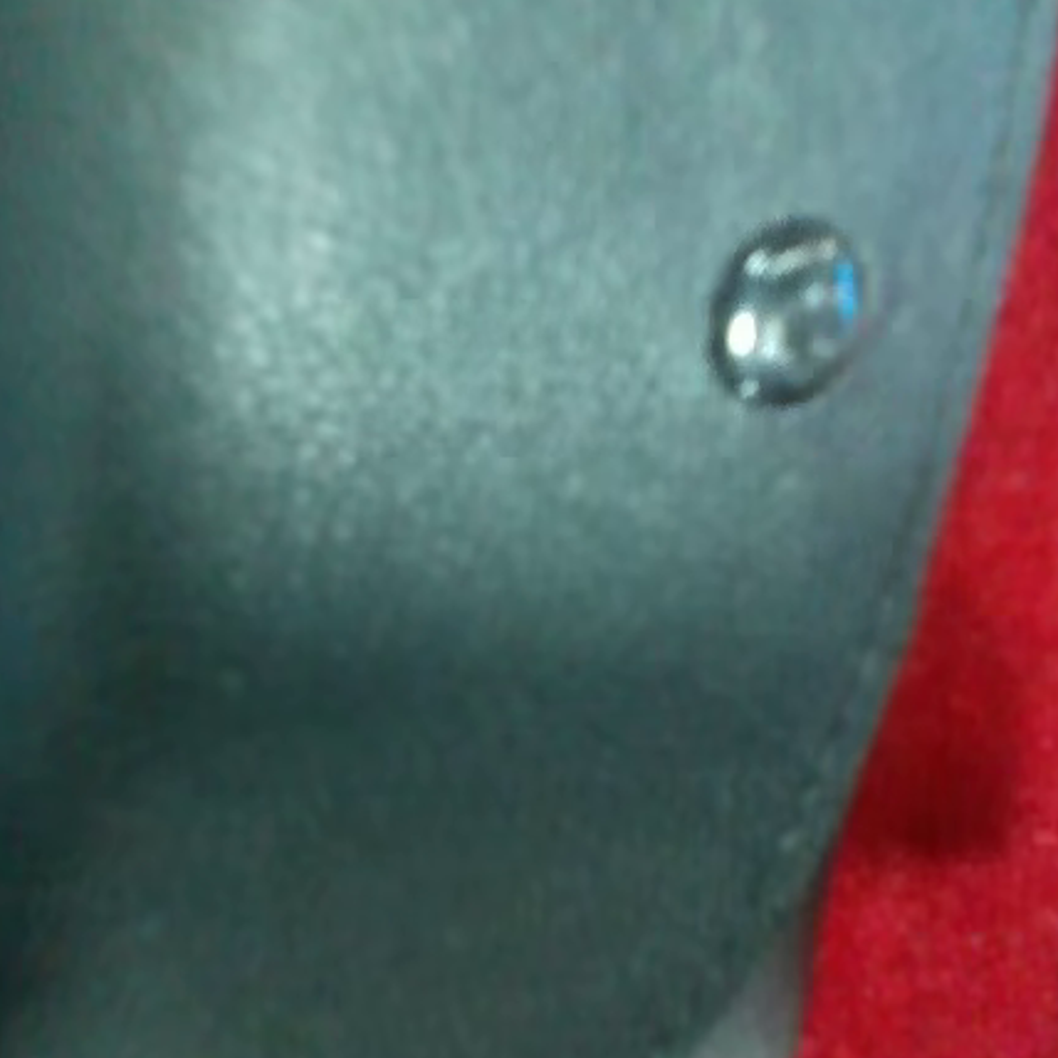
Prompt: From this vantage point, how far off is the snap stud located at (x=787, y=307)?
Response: 8.1cm.

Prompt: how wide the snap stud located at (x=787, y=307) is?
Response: 1.0cm.

